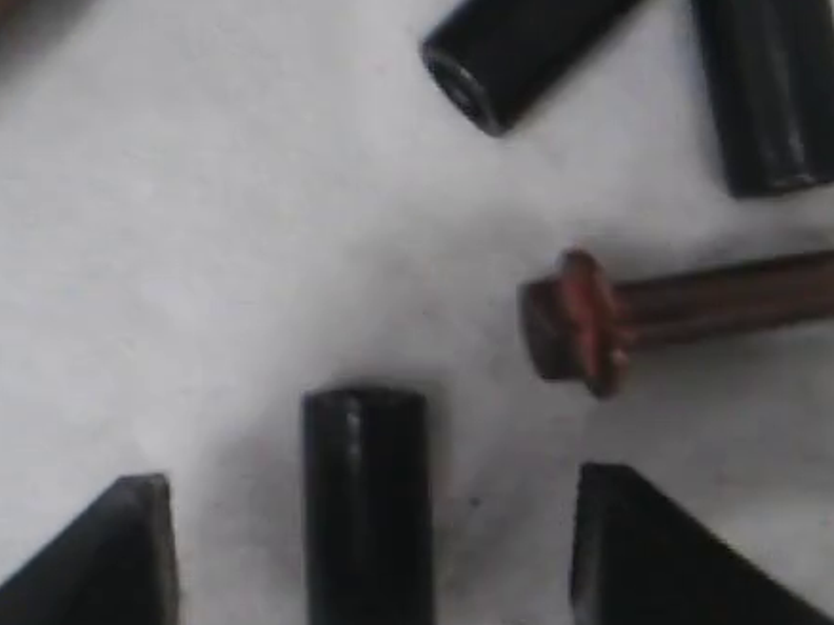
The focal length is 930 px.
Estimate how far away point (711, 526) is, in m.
0.145
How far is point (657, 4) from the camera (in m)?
0.153
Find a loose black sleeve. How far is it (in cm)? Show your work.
Pixel: (370, 521)
Edge pixels: (303, 525), (430, 521)
Apparent size = sqrt((430 - 303)**2 + (525 - 521)**2) = 127 px
Real size ~ 1.8 cm
Distance = focal length * real size / apparent size = 930 * 1.8 / 127 = 13.2 cm
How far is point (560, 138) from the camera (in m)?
0.150
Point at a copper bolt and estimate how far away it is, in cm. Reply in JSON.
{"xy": [743, 298], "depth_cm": 13.8}
